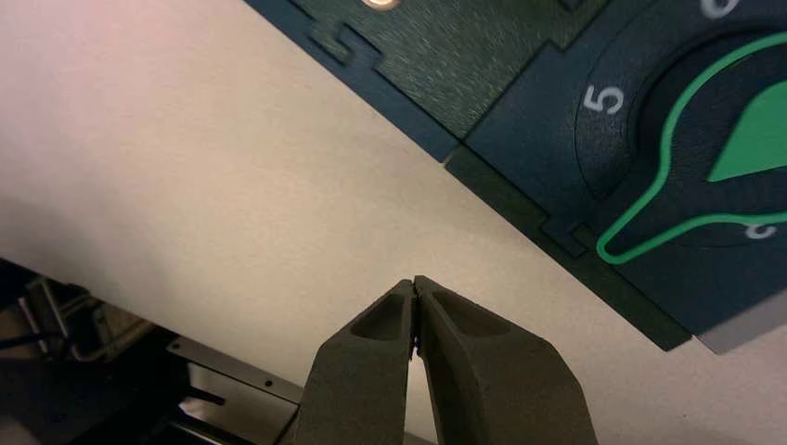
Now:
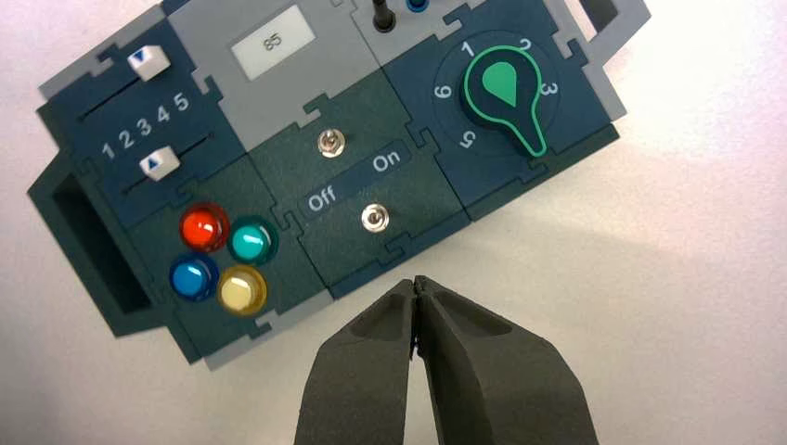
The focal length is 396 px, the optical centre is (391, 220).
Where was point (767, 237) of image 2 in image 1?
out of view
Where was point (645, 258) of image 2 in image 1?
out of view
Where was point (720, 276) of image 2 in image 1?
out of view
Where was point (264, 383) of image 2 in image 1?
[384, 270]
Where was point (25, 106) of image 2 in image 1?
out of view
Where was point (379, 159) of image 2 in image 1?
out of view
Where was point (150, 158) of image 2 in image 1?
out of view
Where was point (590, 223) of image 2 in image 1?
out of view
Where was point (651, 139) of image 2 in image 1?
out of view
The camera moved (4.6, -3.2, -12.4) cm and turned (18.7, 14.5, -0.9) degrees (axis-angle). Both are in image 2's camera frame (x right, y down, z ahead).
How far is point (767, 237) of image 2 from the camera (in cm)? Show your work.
In image 1: out of view, so can't triangulate
Estimated depth ≈ 31.3 cm
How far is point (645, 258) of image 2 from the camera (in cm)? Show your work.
In image 1: out of view, so can't triangulate
Estimated depth ≈ 32.1 cm
